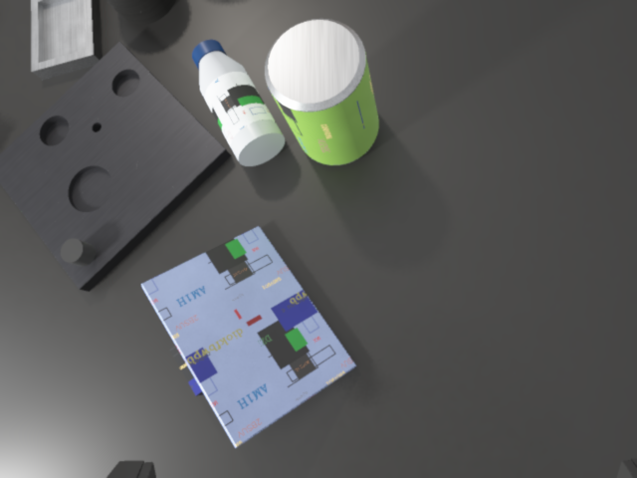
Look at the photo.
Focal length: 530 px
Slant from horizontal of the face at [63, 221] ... 0 degrees
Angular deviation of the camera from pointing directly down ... 18 degrees
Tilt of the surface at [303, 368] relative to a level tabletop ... 26 degrees
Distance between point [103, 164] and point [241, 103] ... 6 in
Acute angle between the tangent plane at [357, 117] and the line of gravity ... 0 degrees
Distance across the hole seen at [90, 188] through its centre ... 2 in
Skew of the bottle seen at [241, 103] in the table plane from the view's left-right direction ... 61 degrees
